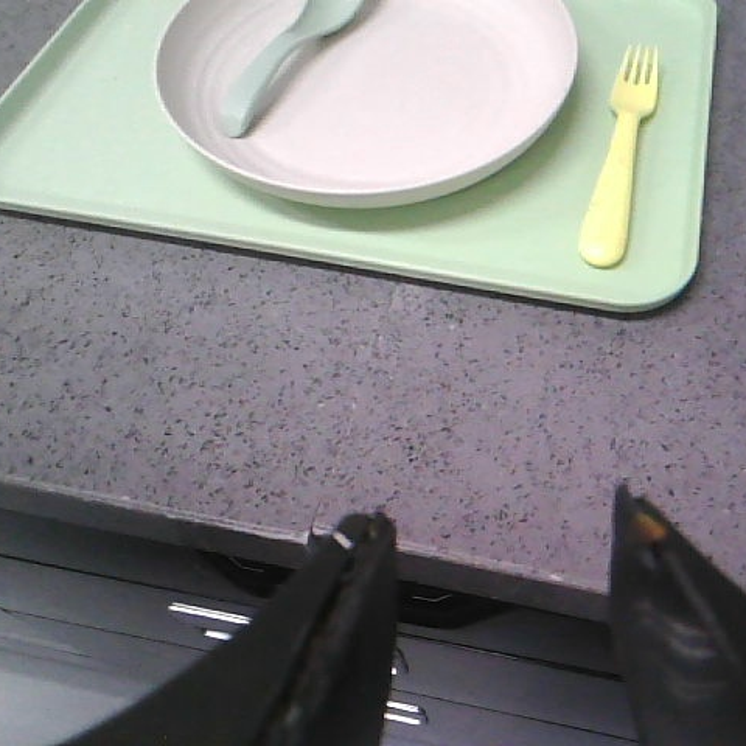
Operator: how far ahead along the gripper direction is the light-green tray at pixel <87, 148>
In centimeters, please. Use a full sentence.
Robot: The along-axis distance from the fingertips to the light-green tray at pixel <87, 148> works out to 32.2 centimetres.
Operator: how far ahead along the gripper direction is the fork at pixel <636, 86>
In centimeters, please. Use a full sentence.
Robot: The along-axis distance from the fingertips to the fork at pixel <636, 86> works out to 36.2 centimetres.
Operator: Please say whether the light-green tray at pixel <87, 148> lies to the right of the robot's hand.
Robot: no
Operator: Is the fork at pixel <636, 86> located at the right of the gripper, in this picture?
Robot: yes
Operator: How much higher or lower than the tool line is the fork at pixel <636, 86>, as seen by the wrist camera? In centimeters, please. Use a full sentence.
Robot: The up/down offset of the fork at pixel <636, 86> from the tool axis, in the tool frame, is 6.1 centimetres up.
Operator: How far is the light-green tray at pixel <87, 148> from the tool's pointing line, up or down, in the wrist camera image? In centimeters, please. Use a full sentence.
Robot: Seen from the wrist camera, the light-green tray at pixel <87, 148> sits off the gripper axis vertically, at 3.0 centimetres up.
